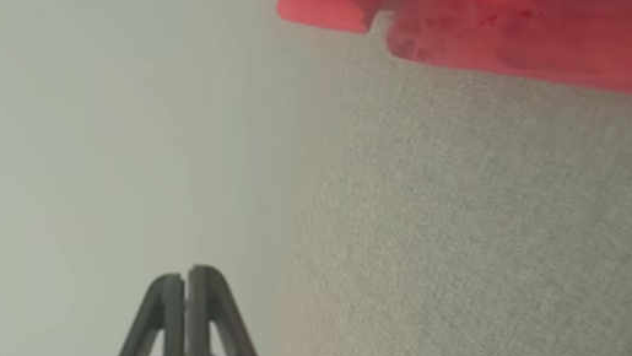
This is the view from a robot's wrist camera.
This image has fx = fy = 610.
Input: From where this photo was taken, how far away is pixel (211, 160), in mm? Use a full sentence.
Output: The camera is separated from pixel (211, 160) by 861 millimetres.
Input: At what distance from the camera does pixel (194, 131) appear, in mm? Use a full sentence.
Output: In camera coordinates, pixel (194, 131) has a depth of 837 millimetres.
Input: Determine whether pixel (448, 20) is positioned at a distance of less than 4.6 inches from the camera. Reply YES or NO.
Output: NO.
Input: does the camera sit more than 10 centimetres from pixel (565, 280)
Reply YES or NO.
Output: YES.
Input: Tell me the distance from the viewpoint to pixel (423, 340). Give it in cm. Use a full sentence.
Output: In this image, the depth of pixel (423, 340) is roughly 26.7 centimetres.
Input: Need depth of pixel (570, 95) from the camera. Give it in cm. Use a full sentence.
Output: In this image, the depth of pixel (570, 95) is roughly 19.7 centimetres.
